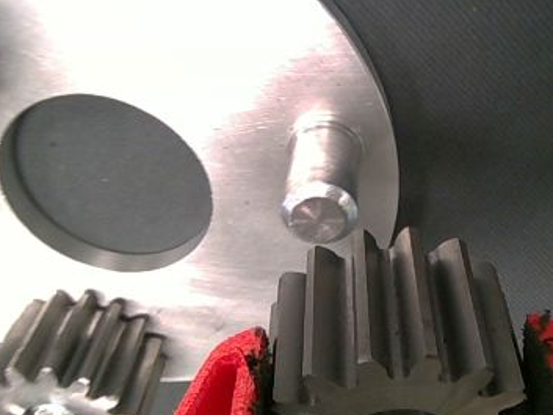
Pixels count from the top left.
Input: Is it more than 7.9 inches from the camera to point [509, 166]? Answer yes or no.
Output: No.
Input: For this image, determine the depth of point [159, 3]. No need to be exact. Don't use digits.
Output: Five inches.
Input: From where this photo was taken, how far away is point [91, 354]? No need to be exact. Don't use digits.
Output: Six inches.
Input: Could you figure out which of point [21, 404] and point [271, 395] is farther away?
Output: Point [21, 404].
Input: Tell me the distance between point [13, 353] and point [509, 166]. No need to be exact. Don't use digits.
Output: Five inches.
